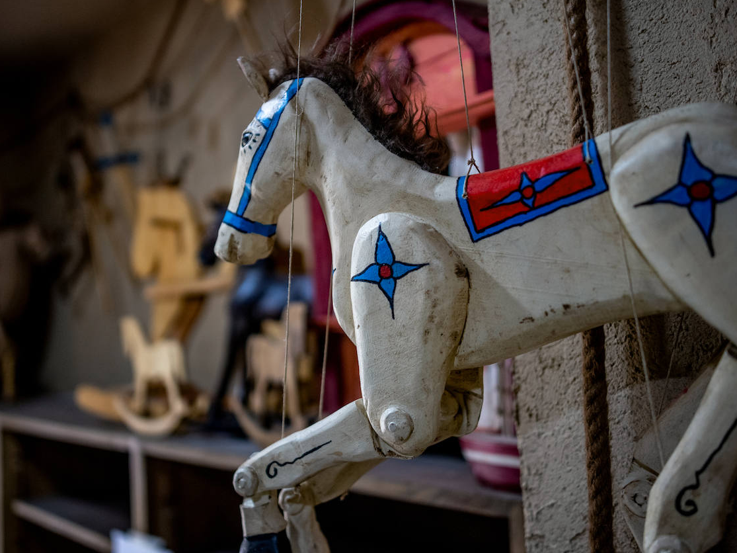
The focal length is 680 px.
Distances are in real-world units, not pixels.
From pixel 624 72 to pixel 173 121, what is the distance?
1.49 meters

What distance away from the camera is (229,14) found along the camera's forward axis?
1.52m

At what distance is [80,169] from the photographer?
2.16 metres

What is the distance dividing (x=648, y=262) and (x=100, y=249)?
2.06 m

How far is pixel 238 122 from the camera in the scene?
64.1 inches

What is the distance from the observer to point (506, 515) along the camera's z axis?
0.73 m

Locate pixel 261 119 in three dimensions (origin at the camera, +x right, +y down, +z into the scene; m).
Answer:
(-0.08, -0.12, 0.50)

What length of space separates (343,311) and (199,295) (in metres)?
1.23

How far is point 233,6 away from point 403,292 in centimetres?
128

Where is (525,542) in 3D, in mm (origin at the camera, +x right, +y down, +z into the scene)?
(158, 267, 687)

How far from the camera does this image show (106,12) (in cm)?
203

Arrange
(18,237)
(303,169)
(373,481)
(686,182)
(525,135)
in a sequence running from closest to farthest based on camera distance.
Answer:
1. (686,182)
2. (303,169)
3. (525,135)
4. (373,481)
5. (18,237)

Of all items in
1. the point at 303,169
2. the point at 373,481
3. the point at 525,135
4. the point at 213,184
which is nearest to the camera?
the point at 303,169

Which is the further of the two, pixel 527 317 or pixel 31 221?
pixel 31 221

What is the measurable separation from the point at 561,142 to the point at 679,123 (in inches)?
9.8

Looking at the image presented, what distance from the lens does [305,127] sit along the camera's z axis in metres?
0.50

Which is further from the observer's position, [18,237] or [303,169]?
[18,237]

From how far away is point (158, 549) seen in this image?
1.26 metres

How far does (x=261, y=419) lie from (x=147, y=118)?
1.17m

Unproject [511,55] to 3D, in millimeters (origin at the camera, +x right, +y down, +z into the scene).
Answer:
(143, -222, 684)

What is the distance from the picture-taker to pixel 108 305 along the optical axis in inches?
83.2

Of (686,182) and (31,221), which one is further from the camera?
(31,221)

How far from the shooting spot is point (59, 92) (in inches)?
97.0
